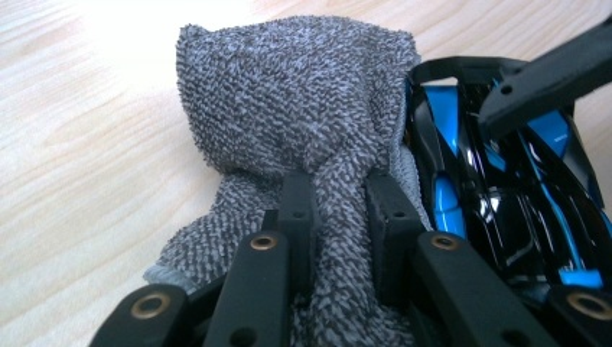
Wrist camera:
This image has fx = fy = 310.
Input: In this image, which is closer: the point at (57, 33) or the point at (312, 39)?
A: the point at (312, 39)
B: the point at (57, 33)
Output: A
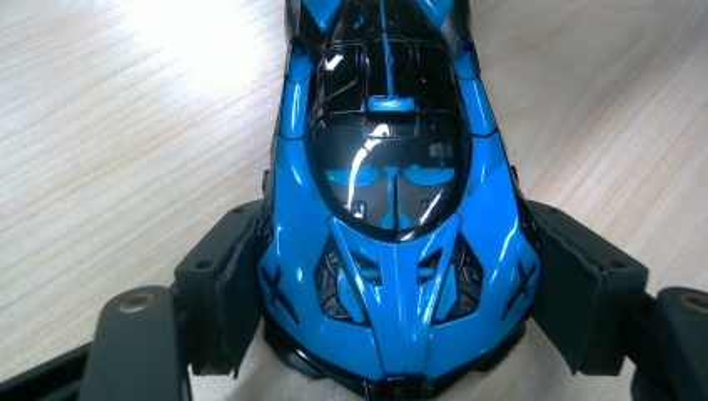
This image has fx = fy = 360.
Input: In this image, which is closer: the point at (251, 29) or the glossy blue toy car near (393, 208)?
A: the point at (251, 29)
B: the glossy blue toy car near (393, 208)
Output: B
